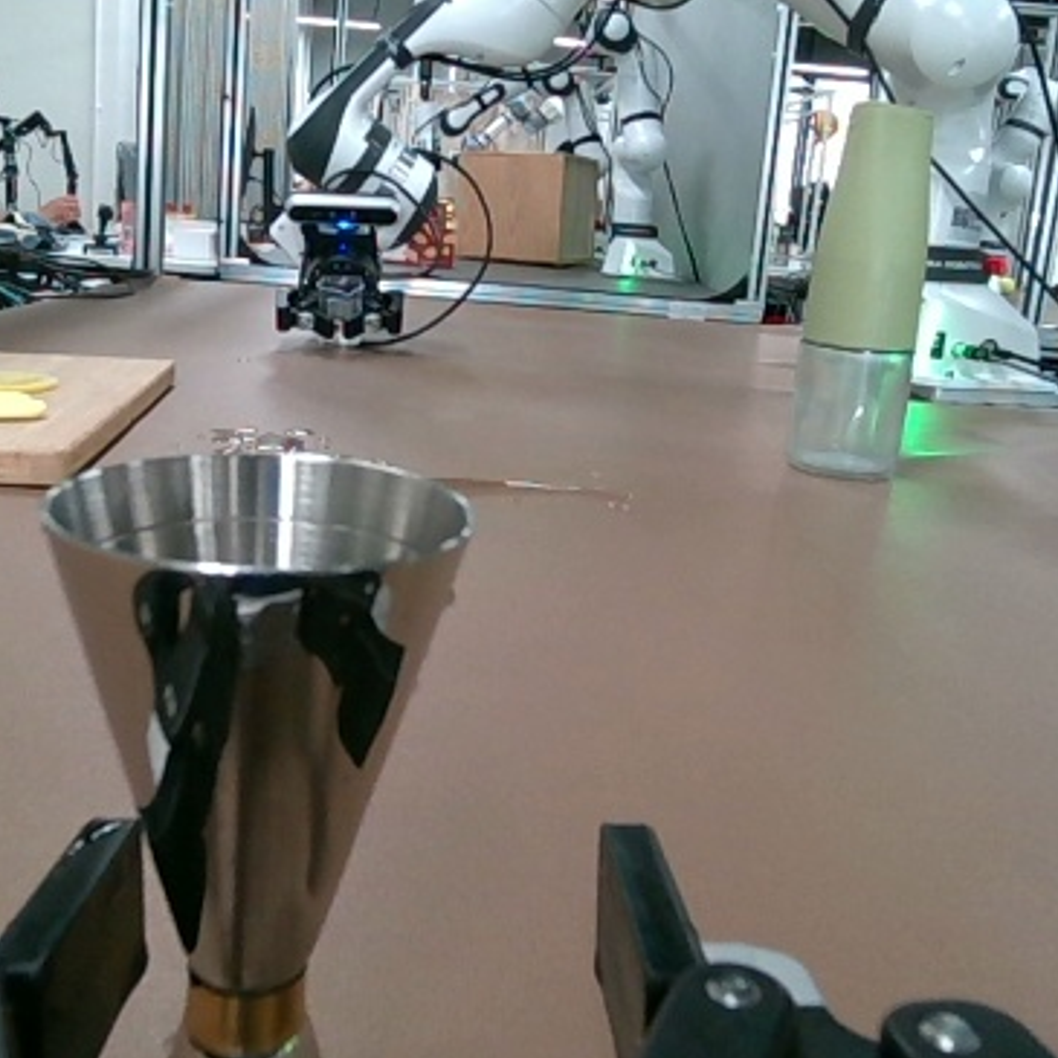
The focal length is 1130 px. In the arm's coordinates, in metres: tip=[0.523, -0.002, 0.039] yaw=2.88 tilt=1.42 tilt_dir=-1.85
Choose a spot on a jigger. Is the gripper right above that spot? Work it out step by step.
Jigger: at (253, 598)
Where the gripper would land: (370, 868)
Error right in the image ≈ -0.011 m
Error up in the image ≈ -0.047 m (as if seen from straight overhead; perspective puts the point's pixel above the landing spot)
Image right, in the arm's axes = (cos(yaw), sin(yaw)) = (cos(2.88), sin(2.88)) = (-0.966, 0.259)
Image up, in the arm's axes = (-sin(yaw), cos(yaw)) = (-0.259, -0.966)
Move = error right × image right + error up × image up = -0.011 × (-0.966, 0.259) + (-0.047) × (-0.259, -0.966) = (0.023, 0.043) m
New position = tip + move = (0.523, -0.002) + (0.023, 0.043) = (0.546, 0.041) m
Distance to move = √(0.023² + 0.043²) = 0.049 m
Lined up (within 0.02 m)? 0.049 ≥ 0.02, so no
